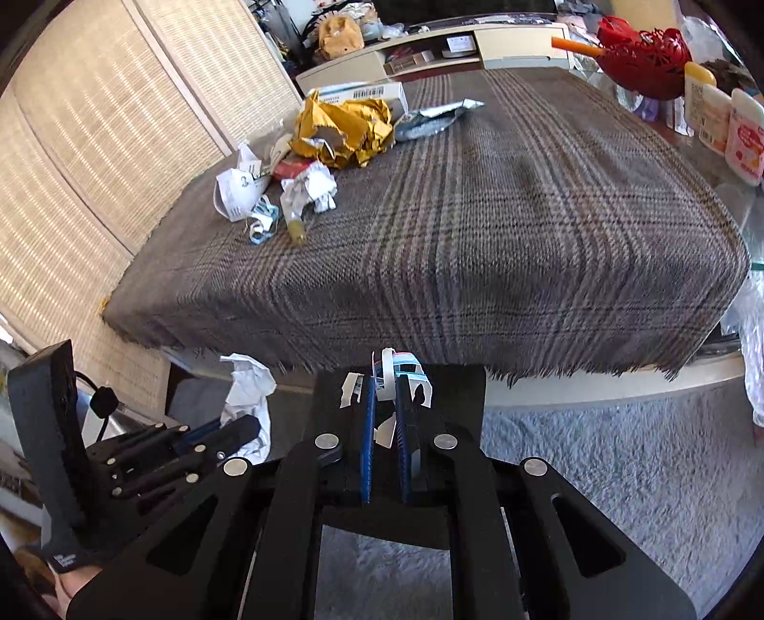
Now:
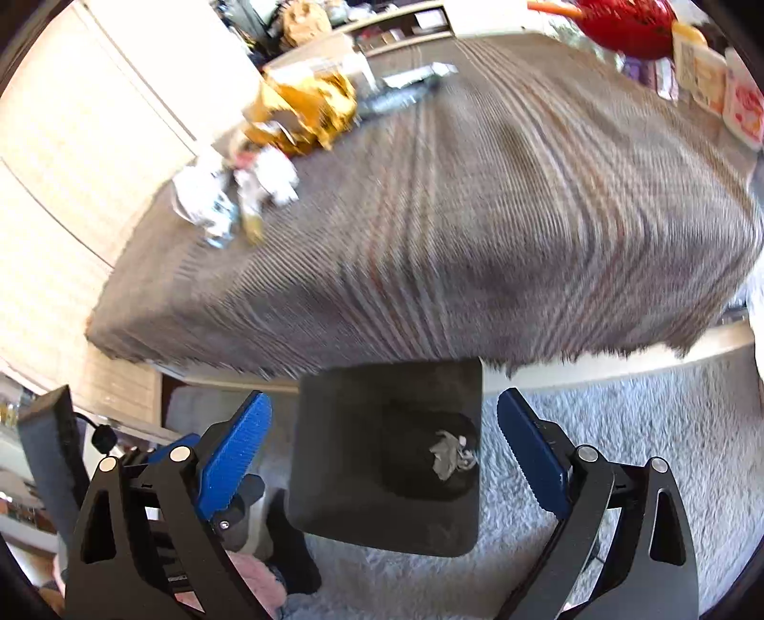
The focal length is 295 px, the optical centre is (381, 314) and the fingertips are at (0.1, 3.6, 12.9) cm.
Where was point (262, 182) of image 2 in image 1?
[310, 193]
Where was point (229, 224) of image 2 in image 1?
[271, 224]
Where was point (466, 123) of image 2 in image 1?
[488, 157]
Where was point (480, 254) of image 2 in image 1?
[491, 267]
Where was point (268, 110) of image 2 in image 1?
[316, 127]
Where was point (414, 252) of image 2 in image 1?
[438, 261]
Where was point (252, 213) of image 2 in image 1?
[295, 218]
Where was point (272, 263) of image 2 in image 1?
[314, 263]
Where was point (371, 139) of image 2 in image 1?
[405, 163]
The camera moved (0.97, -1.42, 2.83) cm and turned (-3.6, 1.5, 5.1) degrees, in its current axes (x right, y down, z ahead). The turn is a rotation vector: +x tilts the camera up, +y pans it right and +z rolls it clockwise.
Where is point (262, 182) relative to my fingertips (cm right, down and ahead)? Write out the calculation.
Same point in image 1: (310, 193)
Lens distortion: too large to triangulate
Depth ≈ 17.3 cm
Right of the camera ≈ -8.0 cm
Down from the camera ≈ -8.9 cm
From the fingertips = (right, down, depth) − fingertips = (-8.0, -8.9, 17.3) − (0.1, 3.6, 12.9) = (-8.1, -12.5, 4.4) cm
Between the fingers? no
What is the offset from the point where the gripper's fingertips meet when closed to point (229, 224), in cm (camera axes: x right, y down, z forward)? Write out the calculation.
Same point in image 1: (271, 224)
Lens distortion: too large to triangulate
Depth ≈ 20.7 cm
Right of the camera ≈ -12.2 cm
Down from the camera ≈ -7.2 cm
From the fingertips = (right, down, depth) − fingertips = (-12.2, -7.2, 20.7) − (0.1, 3.6, 12.9) = (-12.3, -10.8, 7.8) cm
Between the fingers? no
